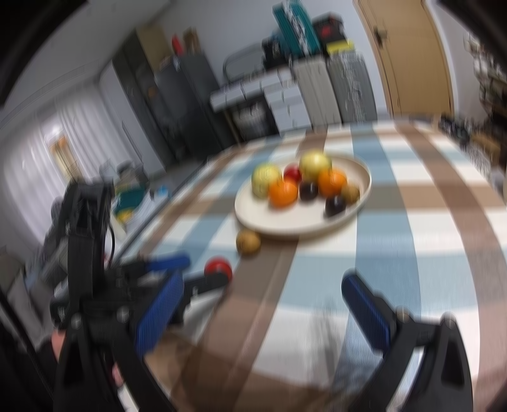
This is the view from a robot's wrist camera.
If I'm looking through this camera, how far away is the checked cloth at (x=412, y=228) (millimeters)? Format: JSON {"value_mm": 170}
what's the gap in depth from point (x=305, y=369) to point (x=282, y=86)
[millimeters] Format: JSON {"value_mm": 1393}
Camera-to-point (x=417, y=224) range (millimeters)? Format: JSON {"value_mm": 170}
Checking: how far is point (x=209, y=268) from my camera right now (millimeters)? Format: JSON {"value_mm": 198}
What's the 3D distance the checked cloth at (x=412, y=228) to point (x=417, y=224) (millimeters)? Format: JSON {"value_mm": 10}
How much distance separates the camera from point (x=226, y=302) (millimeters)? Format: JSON {"value_mm": 190}
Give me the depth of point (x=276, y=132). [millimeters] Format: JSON {"value_mm": 2017}
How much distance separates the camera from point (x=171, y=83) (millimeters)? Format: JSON {"value_mm": 1699}
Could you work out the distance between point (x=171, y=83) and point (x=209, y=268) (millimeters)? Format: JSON {"value_mm": 2463}
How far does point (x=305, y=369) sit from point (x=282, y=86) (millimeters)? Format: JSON {"value_mm": 1947}
